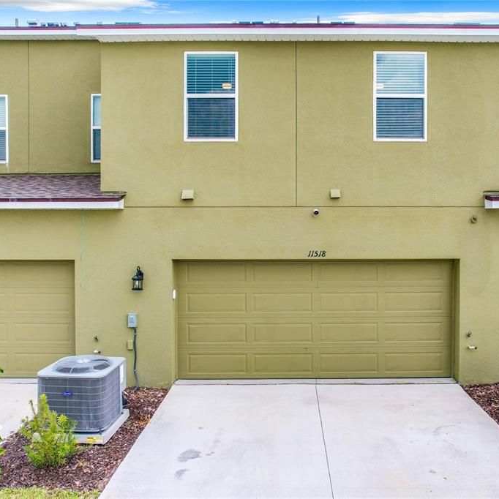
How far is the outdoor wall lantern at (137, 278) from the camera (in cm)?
847.7
